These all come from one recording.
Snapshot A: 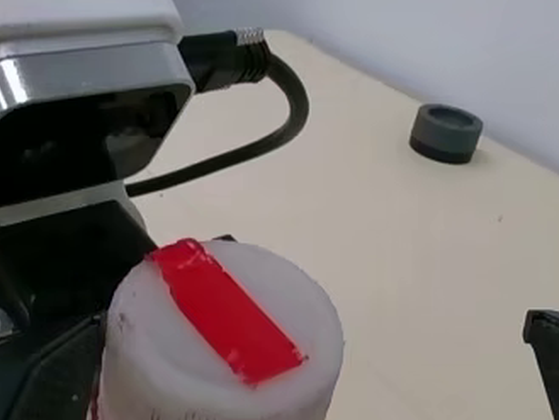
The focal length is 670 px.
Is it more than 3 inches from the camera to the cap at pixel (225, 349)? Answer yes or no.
Yes
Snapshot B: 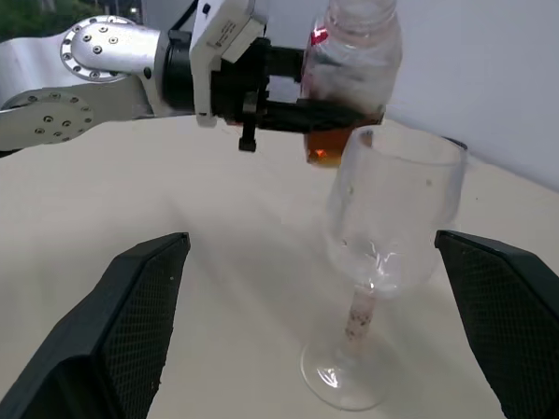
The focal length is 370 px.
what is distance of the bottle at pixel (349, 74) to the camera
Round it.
Looking through the camera, the bottle at pixel (349, 74) is about 10 inches away.
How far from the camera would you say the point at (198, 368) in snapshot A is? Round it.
The point at (198, 368) in snapshot A lies at roughly 4 inches from the camera.
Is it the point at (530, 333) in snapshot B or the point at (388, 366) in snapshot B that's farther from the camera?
Given the point at (530, 333) in snapshot B and the point at (388, 366) in snapshot B, the farther one from the lens is the point at (388, 366) in snapshot B.
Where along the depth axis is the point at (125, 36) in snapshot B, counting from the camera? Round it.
The camera sees the point at (125, 36) in snapshot B at a depth of 10 inches.
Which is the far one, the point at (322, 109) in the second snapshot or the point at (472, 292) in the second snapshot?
Seen from the camera, of the point at (322, 109) in the second snapshot and the point at (472, 292) in the second snapshot the further one is the point at (322, 109) in the second snapshot.
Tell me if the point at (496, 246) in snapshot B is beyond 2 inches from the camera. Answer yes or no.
Yes
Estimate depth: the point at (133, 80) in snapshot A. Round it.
The distance between the lens and the point at (133, 80) in snapshot A is 5 inches.
